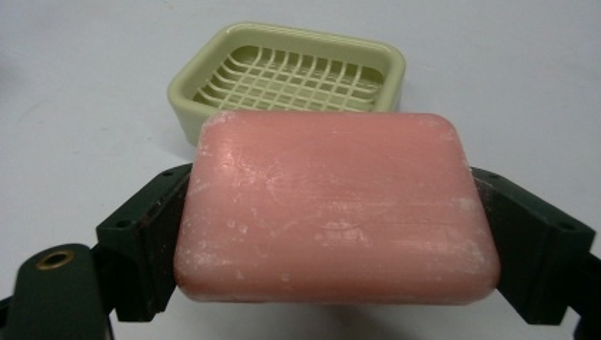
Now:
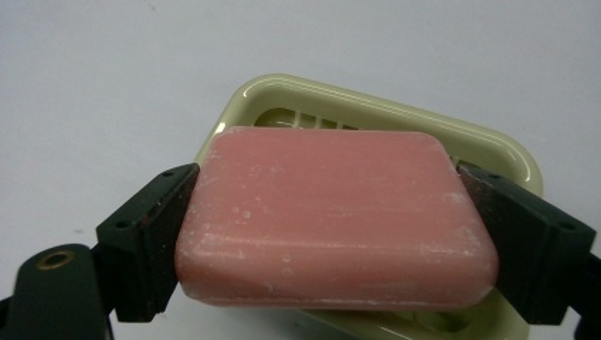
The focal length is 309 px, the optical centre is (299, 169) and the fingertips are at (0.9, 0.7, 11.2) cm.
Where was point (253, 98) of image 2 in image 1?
[225, 38]
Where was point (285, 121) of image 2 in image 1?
[255, 54]
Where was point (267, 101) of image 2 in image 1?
[238, 40]
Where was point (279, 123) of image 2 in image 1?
[248, 58]
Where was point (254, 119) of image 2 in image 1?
[226, 55]
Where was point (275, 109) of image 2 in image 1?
[246, 46]
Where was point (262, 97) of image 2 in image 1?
[234, 37]
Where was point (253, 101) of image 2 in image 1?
[224, 40]
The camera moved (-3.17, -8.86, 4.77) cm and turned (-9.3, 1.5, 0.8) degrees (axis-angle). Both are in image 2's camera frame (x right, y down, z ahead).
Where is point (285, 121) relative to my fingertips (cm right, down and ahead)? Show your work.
Same point in image 1: (255, 54)
Lens distortion: small
With the camera's turn undone = (255, 54) rotated by (9.3, -1.5, -0.8) degrees = (241, -7)
Parallax in y = -7 - 121 = -128 px
Pixels from centre = -7 - 169 = -176 px
Depth = (focal length * move down - pixels from centre * move ahead) / parallax = (309 * (-8.86) - (-176) * 4.77) / (-128) = (-2737.74 - (-839.52)) / (-128) = -1898.22 / (-128) = 14.8 cm
Right of the camera = (x - centre x) * depth / focal length = (285 - 299) * 14.8 / 309 = -0.7 cm
Down from the camera = (y - centre y) * depth / focal length = (121 - 169) * 14.8 / 309 = -2.3 cm
From the fingertips = (right, down, depth) - fingertips = (-0.7, -2.3, 14.8) - (0.9, 0.7, 11.2) = (-1.6, -3.0, 3.6) cm
Between the fingers? no
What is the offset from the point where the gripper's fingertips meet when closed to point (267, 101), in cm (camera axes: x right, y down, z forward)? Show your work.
Same point in image 1: (238, 40)
Lens distortion: small
With the camera's turn undone = (238, 40) rotated by (9.3, -1.5, -0.8) degrees = (221, -24)
Parallax in y = -24 - 101 = -125 px
Pixels from centre = -24 - 169 = -193 px
Depth = (focal length * move down - pixels from centre * move ahead) / parallax = (309 * (-8.86) - (-193) * 4.77) / (-125) = (-2737.74 - (-920.61)) / (-125) = -1817.13 / (-125) = 14.5 cm
Right of the camera = (x - centre x) * depth / focal length = (267 - 299) * 14.5 / 309 = -1.5 cm
Down from the camera = (y - centre y) * depth / focal length = (101 - 169) * 14.5 / 309 = -3.2 cm
From the fingertips = (right, down, depth) - fingertips = (-1.5, -3.2, 14.5) - (0.9, 0.7, 11.2) = (-2.4, -3.9, 3.3) cm
Between the fingers? no
